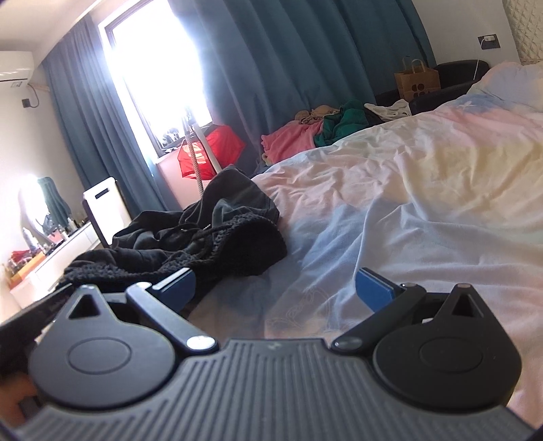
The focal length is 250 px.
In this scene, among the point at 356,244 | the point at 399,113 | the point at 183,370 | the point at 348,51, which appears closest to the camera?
the point at 183,370

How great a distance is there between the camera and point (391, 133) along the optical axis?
0.668 meters

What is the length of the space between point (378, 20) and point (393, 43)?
21.5 cm

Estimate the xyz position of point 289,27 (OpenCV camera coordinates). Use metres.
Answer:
(0.088, -1.315, 1.469)

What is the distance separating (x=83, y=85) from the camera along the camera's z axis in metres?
1.567

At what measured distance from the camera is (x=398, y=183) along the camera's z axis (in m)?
0.446

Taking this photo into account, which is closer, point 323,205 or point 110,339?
point 110,339

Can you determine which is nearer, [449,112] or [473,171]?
[473,171]

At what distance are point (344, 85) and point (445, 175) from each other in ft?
4.843

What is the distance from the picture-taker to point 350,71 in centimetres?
157.7

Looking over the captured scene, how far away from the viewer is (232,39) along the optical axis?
1.511 meters

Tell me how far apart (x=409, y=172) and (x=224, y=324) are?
44.0 cm

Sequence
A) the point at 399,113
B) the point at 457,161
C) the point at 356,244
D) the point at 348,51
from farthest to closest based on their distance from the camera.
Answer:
the point at 348,51 → the point at 399,113 → the point at 457,161 → the point at 356,244

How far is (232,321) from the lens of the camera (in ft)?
1.006

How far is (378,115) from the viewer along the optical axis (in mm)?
1304

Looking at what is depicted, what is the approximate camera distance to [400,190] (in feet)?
1.384

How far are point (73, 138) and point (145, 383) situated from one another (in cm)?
263.6

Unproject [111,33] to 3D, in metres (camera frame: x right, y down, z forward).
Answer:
(-1.581, -1.693, 1.554)

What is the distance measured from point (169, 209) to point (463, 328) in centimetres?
217.7

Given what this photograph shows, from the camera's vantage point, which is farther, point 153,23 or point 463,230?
point 153,23

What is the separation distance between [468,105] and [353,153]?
19.12 inches

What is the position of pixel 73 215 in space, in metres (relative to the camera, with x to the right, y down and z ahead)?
(-1.717, 0.045, 1.622)

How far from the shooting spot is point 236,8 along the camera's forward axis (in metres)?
1.398
